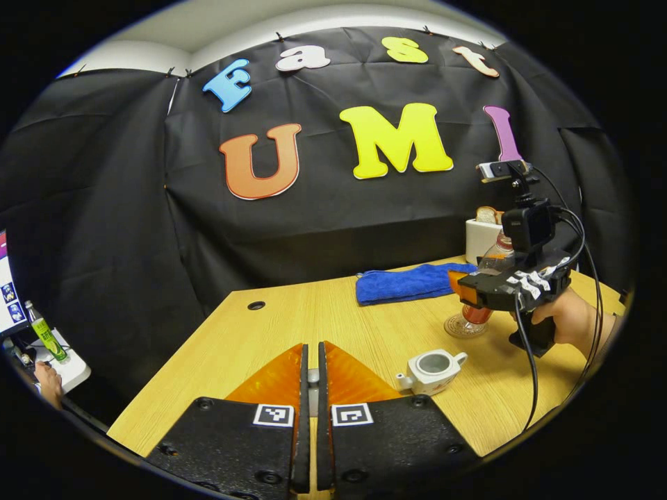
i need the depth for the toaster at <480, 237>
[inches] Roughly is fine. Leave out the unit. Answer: 22
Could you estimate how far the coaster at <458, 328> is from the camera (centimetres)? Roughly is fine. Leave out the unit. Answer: 34
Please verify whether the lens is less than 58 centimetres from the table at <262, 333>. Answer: yes
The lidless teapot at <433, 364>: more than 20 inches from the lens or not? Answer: no
